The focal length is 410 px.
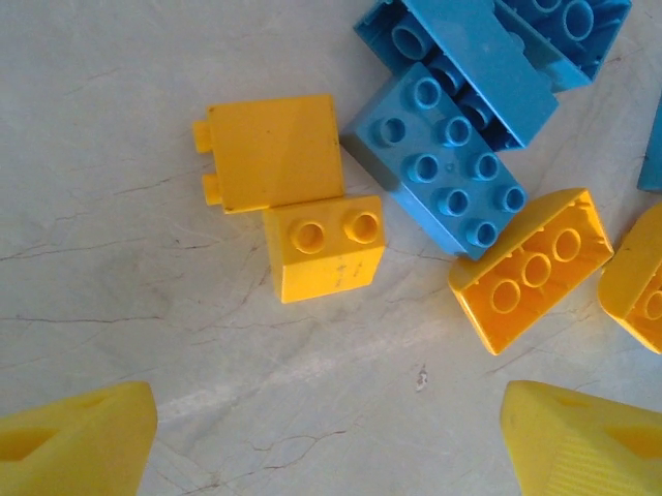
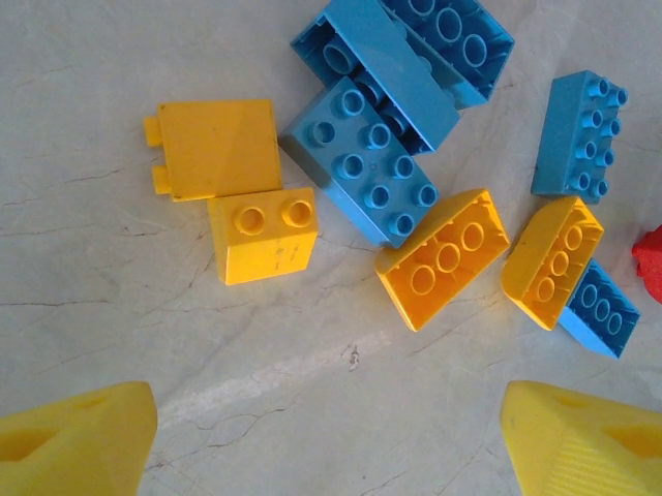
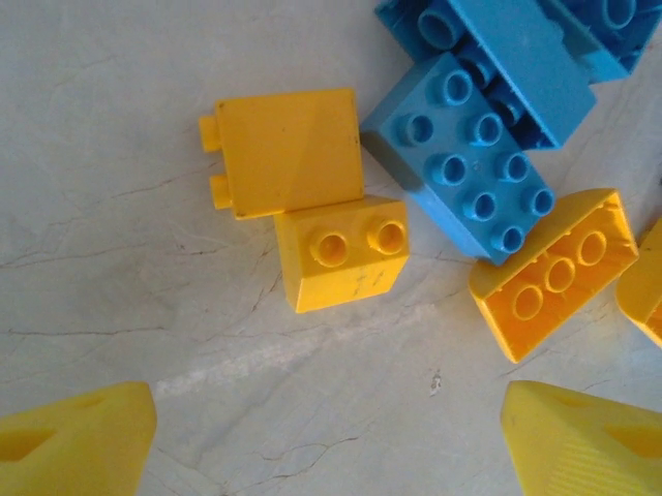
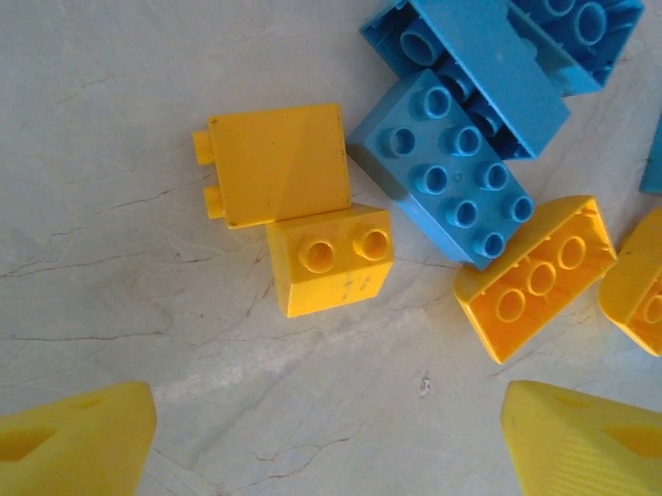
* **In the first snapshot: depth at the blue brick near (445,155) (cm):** 13.3
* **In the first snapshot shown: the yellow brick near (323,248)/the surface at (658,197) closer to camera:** yellow brick near (323,248)
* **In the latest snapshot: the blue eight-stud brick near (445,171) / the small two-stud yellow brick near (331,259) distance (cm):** 4.7
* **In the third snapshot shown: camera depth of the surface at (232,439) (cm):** 14.0
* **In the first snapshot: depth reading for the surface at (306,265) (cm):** 11.6
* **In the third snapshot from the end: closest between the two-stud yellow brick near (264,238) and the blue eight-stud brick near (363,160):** two-stud yellow brick
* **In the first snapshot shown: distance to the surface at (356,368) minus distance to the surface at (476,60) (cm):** 4.0
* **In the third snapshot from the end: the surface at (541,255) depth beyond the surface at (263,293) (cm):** 3.5
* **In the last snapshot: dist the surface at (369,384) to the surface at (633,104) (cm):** 16.5
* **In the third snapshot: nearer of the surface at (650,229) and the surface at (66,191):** surface at (66,191)
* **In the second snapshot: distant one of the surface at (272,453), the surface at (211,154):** surface at (272,453)
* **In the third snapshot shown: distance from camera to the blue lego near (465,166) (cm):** 11.8
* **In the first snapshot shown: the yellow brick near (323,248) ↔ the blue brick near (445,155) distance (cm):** 5.4
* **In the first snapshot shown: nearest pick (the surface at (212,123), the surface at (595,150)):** surface at (212,123)
